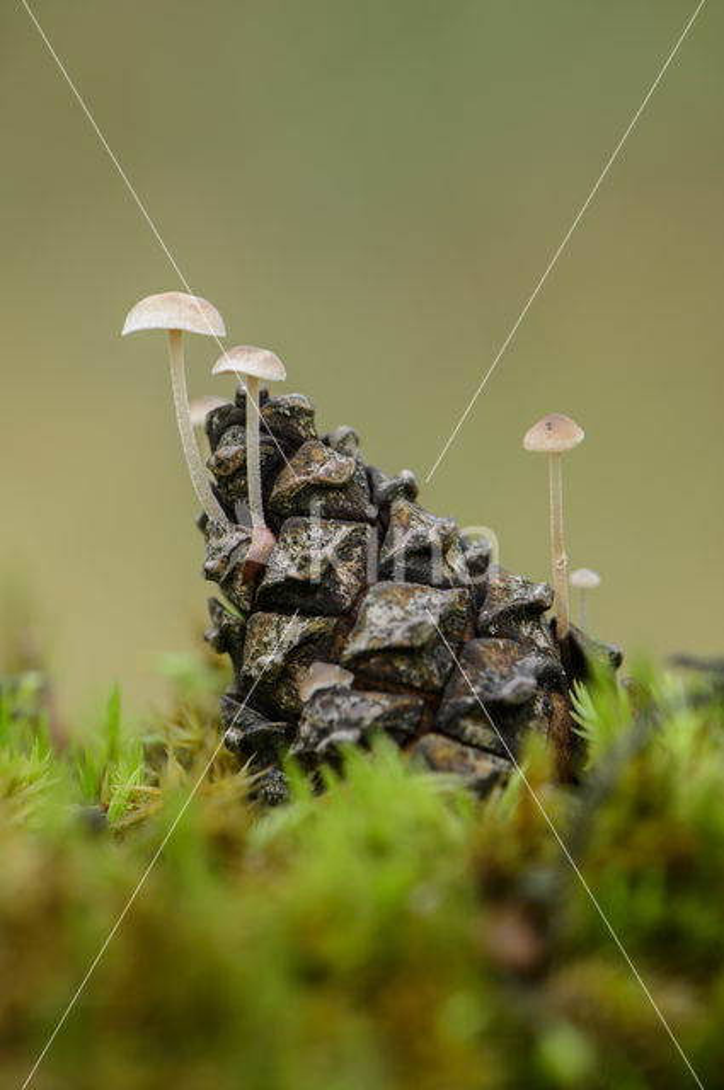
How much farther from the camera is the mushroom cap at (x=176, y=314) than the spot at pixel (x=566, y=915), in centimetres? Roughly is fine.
Approximately 4 centimeters.

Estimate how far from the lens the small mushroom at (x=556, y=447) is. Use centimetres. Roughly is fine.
Somewhere near 12 centimeters.

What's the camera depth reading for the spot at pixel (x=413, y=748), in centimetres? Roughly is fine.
11 centimeters, roughly.

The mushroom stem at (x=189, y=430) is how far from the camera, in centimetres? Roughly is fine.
Estimated at 13 centimeters.

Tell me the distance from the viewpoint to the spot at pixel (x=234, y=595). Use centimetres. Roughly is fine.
12 centimeters from the camera.

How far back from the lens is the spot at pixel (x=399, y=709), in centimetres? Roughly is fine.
The camera is 11 centimeters from the spot at pixel (x=399, y=709).

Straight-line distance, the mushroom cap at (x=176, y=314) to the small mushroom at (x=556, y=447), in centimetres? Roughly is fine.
About 4 centimeters apart.

